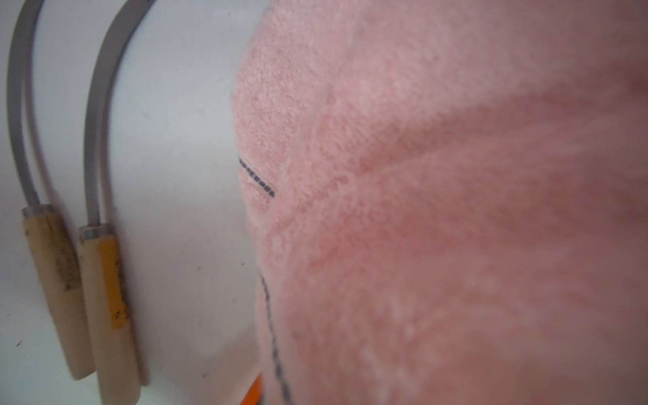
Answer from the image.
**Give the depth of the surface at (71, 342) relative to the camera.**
Relative to the camera, the surface at (71, 342) sits at a depth of 0.183 m.

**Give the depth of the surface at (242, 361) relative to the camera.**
Relative to the camera, the surface at (242, 361) sits at a depth of 0.154 m.

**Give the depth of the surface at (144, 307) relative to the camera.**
Relative to the camera, the surface at (144, 307) sits at a depth of 0.181 m.

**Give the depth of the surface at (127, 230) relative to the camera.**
Relative to the camera, the surface at (127, 230) sits at a depth of 0.175 m.

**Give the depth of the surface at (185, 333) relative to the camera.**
Relative to the camera, the surface at (185, 333) sits at a depth of 0.169 m.

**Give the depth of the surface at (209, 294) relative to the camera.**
Relative to the camera, the surface at (209, 294) sits at a depth of 0.156 m.

